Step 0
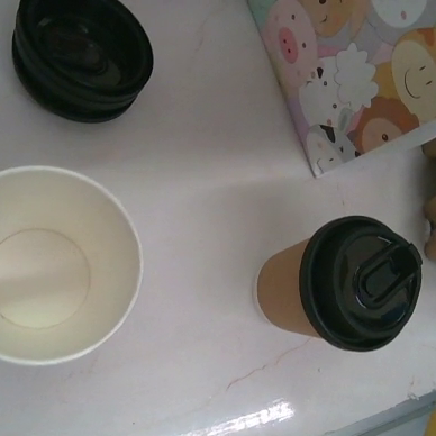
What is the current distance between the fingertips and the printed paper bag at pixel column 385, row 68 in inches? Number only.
11.4

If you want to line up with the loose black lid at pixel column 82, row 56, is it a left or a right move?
left

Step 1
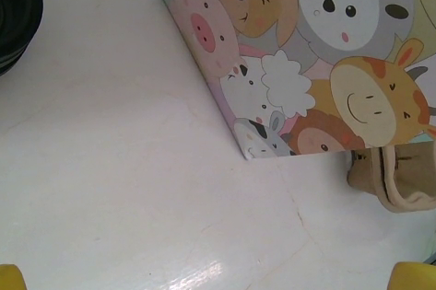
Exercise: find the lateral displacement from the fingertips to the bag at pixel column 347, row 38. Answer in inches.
2.7 to the right

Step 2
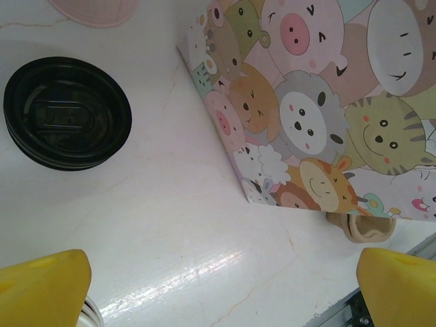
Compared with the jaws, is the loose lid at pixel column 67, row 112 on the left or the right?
left

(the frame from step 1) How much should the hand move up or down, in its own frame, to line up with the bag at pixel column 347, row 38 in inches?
1.8 up

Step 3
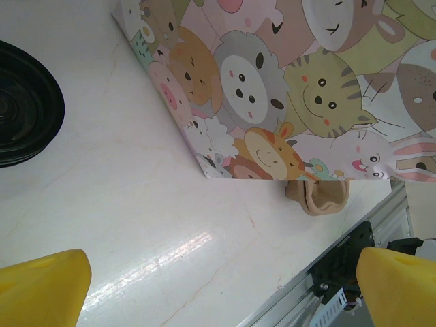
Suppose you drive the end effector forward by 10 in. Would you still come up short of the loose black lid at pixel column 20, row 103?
No

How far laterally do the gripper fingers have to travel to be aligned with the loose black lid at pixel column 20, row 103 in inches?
6.1 to the left

